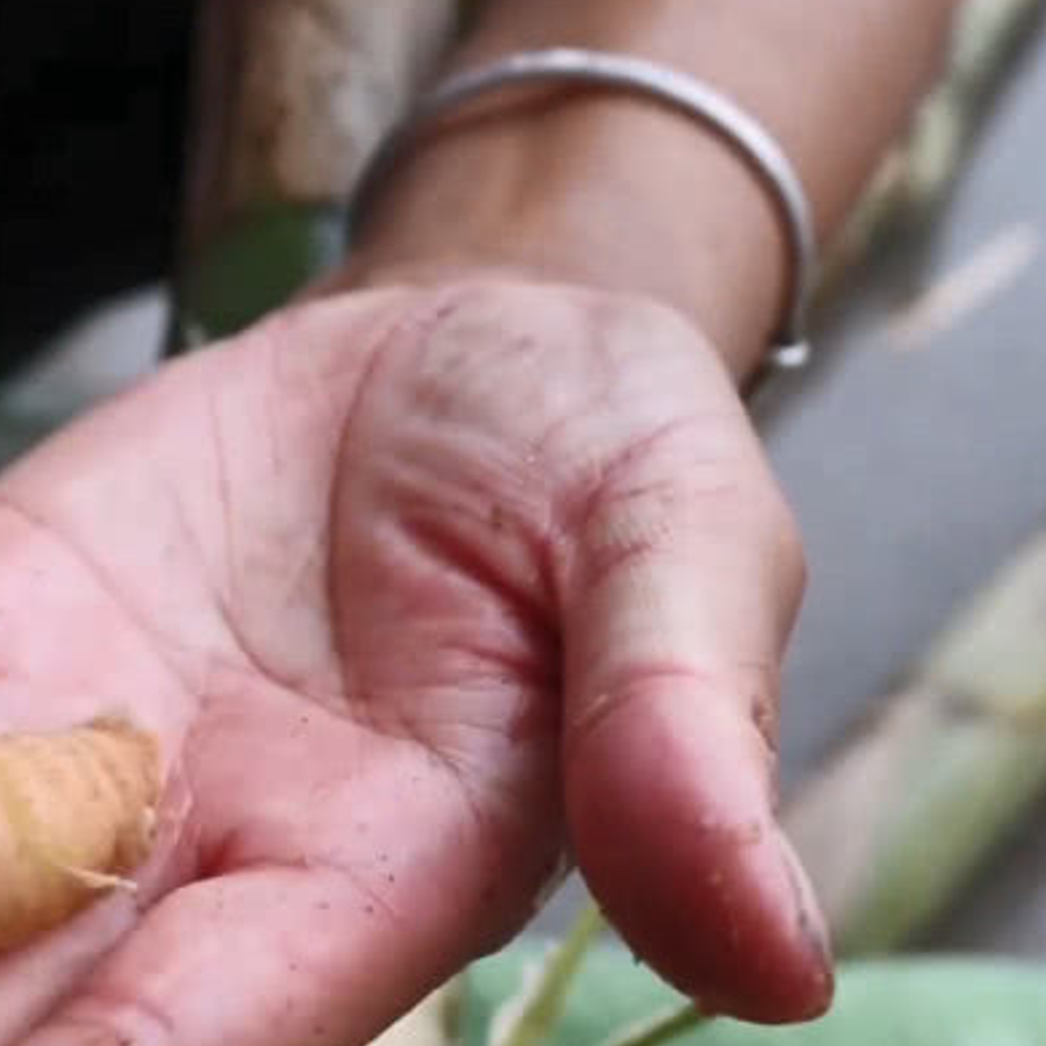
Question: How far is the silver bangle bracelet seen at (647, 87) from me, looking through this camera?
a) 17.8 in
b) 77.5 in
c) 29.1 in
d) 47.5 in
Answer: a

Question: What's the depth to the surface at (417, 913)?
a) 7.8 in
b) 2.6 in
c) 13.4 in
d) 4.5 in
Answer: c

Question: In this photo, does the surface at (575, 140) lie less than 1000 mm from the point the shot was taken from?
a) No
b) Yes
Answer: b

